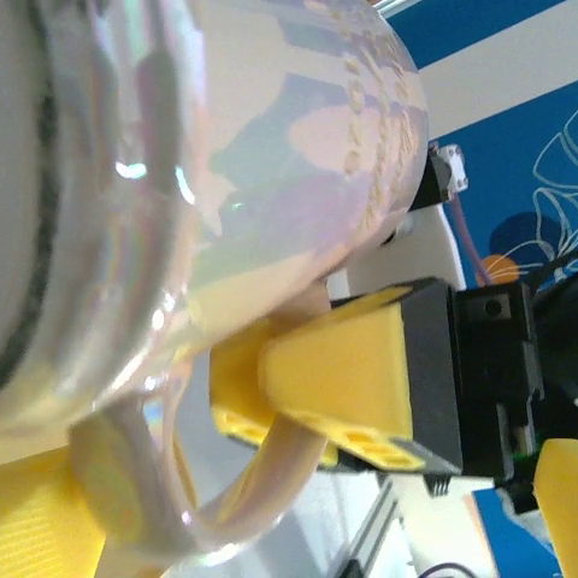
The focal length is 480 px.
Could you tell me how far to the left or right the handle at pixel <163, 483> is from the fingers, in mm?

Left: 26 millimeters.

